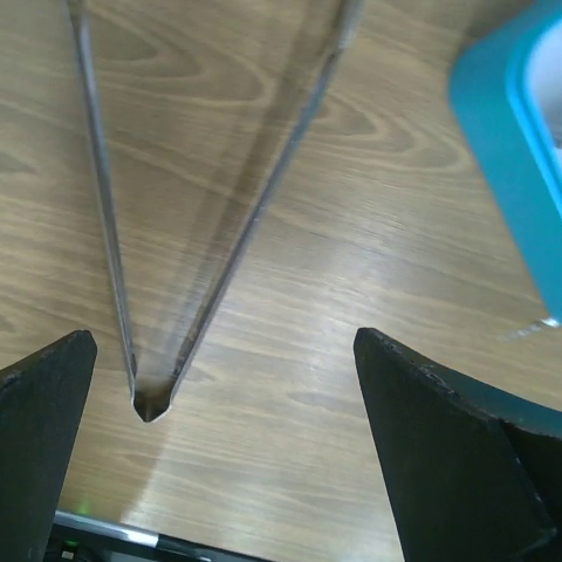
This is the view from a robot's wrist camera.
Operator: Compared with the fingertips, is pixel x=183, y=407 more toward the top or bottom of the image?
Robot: bottom
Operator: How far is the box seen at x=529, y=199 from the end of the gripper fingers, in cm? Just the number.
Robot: 18.0
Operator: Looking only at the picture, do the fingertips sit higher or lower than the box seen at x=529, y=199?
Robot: lower
